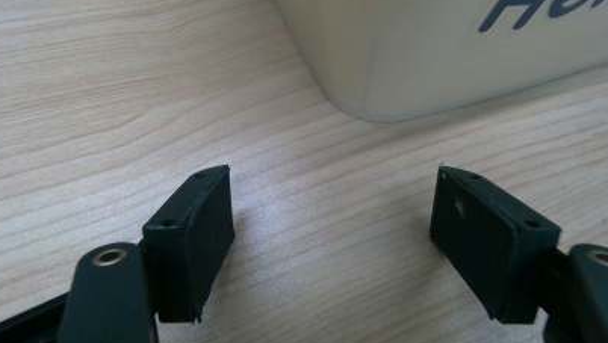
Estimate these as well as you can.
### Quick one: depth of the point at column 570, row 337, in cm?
Looks like 6.4 centimetres.

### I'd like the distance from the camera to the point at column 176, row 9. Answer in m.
Depth: 0.194 metres.

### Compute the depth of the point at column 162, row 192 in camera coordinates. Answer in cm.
Roughly 14.0 centimetres.

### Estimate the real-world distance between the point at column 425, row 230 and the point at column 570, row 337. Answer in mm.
Somewhere around 74 millimetres.

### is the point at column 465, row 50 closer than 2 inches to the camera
no

